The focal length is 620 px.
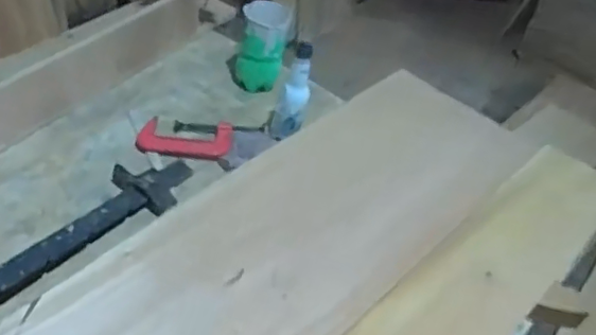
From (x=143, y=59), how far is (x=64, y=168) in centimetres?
32.8

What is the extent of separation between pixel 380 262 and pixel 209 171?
1.124 feet

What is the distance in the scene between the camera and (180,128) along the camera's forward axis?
113.8 cm

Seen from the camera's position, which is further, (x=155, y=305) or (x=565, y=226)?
(x=565, y=226)

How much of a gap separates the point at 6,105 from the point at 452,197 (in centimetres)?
75.7

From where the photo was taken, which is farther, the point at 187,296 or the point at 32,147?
the point at 32,147

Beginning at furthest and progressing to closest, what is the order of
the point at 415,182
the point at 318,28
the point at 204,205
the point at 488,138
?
1. the point at 318,28
2. the point at 488,138
3. the point at 415,182
4. the point at 204,205

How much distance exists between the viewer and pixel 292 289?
0.848 metres

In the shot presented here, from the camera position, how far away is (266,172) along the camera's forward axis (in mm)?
969

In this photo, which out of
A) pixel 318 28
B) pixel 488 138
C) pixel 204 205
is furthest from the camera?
pixel 318 28

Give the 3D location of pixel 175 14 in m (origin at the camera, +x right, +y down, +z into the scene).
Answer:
(-0.252, -0.313, 1.270)

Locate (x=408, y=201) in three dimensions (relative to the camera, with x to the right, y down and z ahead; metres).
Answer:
(0.167, 0.054, 0.991)

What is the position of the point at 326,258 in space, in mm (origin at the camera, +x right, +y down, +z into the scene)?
(37, 128, 883)

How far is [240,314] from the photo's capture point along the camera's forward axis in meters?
0.816

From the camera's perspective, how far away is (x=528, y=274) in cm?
95.2

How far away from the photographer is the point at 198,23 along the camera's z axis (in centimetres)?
136.5

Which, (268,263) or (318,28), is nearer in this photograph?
(268,263)

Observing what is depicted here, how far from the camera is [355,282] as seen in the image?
34.34 inches

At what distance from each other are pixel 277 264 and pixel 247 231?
66 millimetres

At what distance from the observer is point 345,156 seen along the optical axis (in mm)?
1032

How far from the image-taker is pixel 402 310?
0.863 metres

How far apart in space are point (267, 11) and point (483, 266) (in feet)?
1.989

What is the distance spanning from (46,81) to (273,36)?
1.402 feet
